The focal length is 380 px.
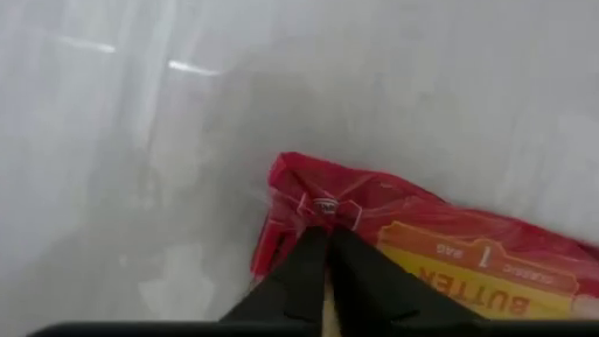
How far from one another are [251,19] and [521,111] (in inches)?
3.40

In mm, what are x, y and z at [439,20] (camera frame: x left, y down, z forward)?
(-40, -43, 111)

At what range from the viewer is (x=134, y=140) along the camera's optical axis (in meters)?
0.105

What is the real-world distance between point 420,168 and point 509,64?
0.041m

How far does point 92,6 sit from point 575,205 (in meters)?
0.159

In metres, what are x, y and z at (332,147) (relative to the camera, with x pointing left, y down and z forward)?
(-0.010, -0.006, 0.113)

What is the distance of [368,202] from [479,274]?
3.8cm

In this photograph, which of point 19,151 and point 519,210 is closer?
point 19,151

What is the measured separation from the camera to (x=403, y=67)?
0.112 metres

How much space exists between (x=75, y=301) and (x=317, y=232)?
0.077m

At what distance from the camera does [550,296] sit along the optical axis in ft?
0.359

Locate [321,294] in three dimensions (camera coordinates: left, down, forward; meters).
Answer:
(-0.004, 0.022, 0.065)

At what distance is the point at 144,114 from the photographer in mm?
104

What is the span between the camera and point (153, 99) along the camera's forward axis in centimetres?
10.4

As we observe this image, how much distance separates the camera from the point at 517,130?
0.393 feet

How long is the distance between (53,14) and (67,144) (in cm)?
3.4

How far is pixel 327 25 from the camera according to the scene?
0.107 m

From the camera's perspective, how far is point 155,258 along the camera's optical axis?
111mm

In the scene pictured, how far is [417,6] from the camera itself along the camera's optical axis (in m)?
0.110

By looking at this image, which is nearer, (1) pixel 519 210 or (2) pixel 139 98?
(2) pixel 139 98
